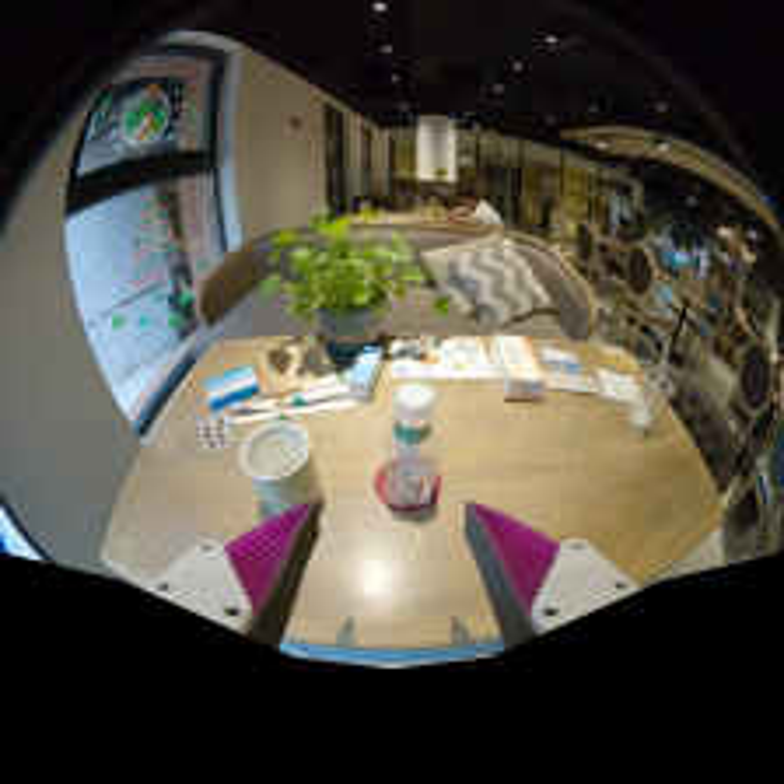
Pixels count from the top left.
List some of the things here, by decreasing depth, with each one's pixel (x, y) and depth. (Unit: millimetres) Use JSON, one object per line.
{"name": "wooden chair", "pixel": [558, 225], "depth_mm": 3043}
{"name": "wooden chair", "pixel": [586, 250], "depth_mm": 2303}
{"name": "grey chevron pillow", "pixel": [435, 260], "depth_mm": 1372}
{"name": "brown sofa", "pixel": [229, 302], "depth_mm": 1277}
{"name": "grey chevron pillow", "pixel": [502, 288], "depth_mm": 1242}
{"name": "blue and white box", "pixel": [365, 369], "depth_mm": 536}
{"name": "orange and white box", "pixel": [516, 365], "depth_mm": 533}
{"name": "blue and white box", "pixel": [239, 383], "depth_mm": 526}
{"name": "green potted plant", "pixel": [341, 281], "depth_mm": 523}
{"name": "pill blister pack", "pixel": [215, 435], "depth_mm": 458}
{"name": "white cup", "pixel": [645, 404], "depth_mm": 443}
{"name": "white cup", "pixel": [278, 463], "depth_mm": 379}
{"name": "clear plastic bottle", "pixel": [411, 446], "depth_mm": 304}

